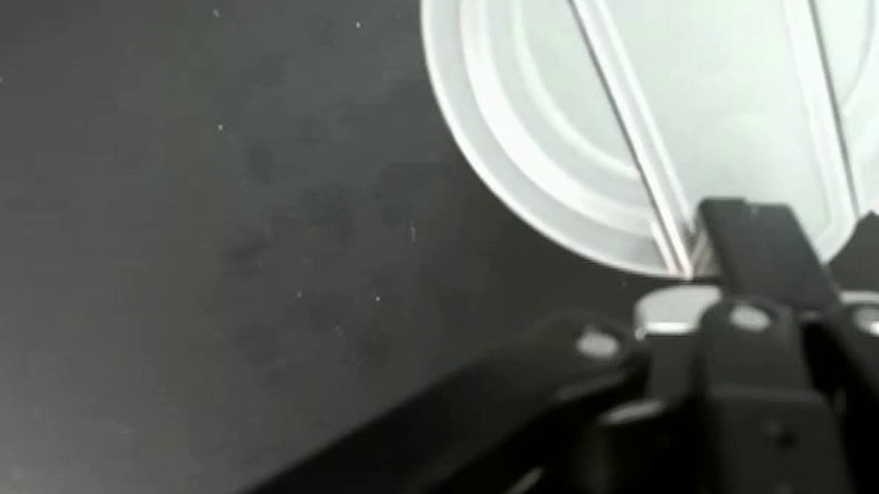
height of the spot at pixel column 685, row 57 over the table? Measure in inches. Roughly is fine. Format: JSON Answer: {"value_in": 9}
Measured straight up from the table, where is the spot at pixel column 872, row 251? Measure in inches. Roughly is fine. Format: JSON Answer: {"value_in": 0}
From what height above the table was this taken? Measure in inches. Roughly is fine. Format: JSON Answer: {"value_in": 16}
